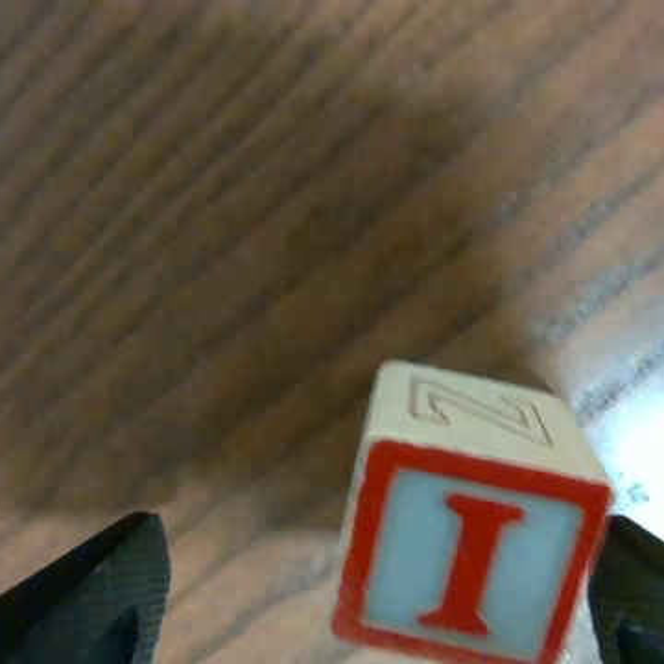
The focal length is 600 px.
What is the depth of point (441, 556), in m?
0.07
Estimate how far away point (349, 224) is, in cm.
9.4
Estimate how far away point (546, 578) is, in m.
0.07
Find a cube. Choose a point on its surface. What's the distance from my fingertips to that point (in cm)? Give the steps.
Where the fingertips would meet: pixel (367, 544), depth ≈ 9.5 cm
Cube: pixel (482, 486), depth ≈ 6.8 cm
Forward = object depth - fingertip depth = 6.8 - 9.5 = -2.7 cm
Right of the fingertips ≈ 1.3 cm
Down from the fingertips ≈ -1.6 cm
Straight-line distance = sqrt(forward^2 + right^2 + down^2) = sqrt((-2.7)^2 + 1.3^2 + (-1.6)^2) = 3.4 cm
